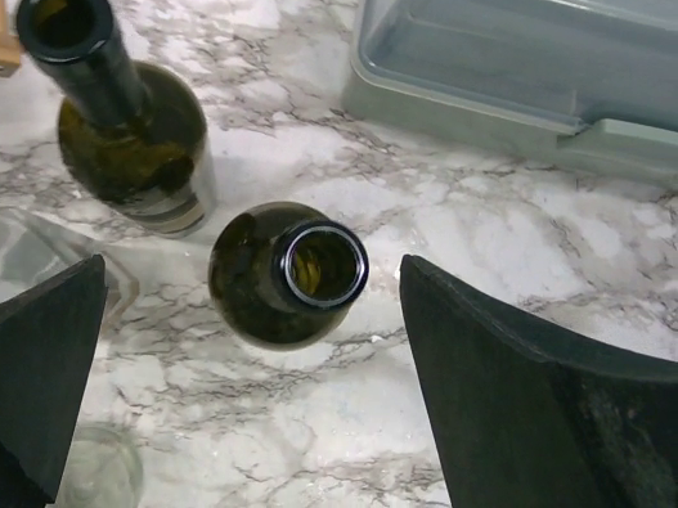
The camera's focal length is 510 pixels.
To drag the dark green wine bottle at column 133, row 140 away from the centre of the photo, which way should it be pulled, left or right? Answer: left
If the arm jogs its gripper a bit to the right in the camera image, does that move it toward or away from the dark green wine bottle at column 133, row 140? Answer: away from
